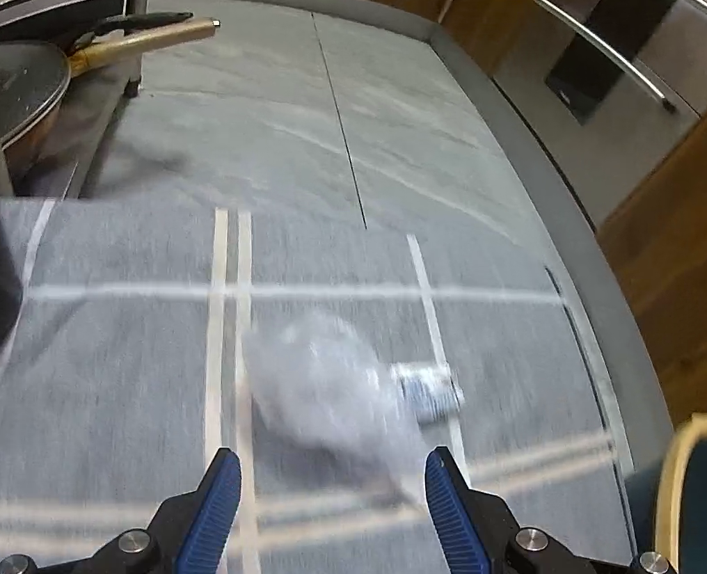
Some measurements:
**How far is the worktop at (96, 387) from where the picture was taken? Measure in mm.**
171

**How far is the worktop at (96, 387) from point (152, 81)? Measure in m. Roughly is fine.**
0.79

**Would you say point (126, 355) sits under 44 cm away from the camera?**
yes

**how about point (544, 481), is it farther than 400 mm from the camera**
no

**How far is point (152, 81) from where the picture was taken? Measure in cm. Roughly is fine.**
73

